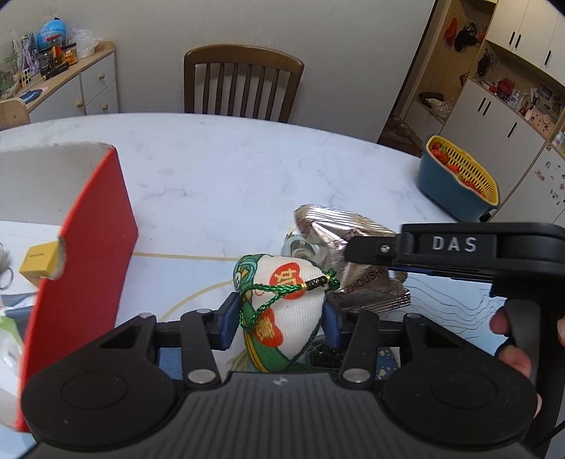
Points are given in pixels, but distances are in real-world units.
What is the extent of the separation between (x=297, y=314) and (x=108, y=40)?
3.929 ft

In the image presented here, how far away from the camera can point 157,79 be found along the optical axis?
34.64 inches

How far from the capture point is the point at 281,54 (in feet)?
2.667

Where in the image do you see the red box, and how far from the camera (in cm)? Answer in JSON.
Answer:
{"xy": [85, 254], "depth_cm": 14.2}

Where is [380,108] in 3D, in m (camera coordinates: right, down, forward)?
(0.489, -0.614, 1.113)

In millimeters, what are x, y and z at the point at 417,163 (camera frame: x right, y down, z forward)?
(293, -152, 493)

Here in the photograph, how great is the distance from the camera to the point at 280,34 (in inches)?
31.88

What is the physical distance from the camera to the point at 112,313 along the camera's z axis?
18.6 centimetres

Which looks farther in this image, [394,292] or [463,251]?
[394,292]

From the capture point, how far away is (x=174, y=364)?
0.591 ft

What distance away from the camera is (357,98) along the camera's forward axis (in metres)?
1.067

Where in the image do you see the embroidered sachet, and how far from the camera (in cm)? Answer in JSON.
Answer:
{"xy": [283, 311], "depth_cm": 13.0}

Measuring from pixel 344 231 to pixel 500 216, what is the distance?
2.057m

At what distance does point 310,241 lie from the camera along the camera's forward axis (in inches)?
8.03

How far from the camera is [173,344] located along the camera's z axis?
90 mm

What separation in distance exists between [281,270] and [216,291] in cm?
11.4

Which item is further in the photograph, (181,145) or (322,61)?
(322,61)

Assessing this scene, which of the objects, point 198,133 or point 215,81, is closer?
point 198,133

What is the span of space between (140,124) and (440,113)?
2.644m
